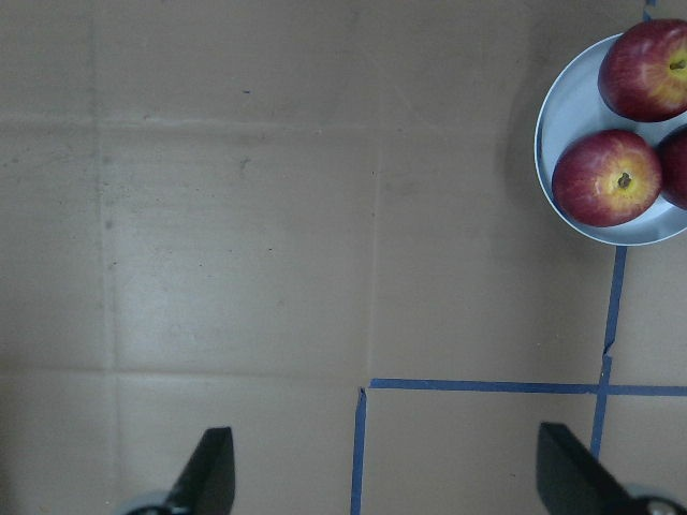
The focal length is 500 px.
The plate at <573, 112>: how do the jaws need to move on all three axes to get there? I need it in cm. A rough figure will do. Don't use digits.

Right nineteen centimetres, up sixteen centimetres and forward thirty centimetres.

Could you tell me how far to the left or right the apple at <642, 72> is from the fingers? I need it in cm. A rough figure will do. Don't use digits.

Right twenty-one centimetres.

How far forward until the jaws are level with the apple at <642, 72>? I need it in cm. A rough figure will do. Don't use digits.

Twenty-three centimetres.

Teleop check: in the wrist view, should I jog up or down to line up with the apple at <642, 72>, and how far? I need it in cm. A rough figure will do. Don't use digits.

Up eighteen centimetres.

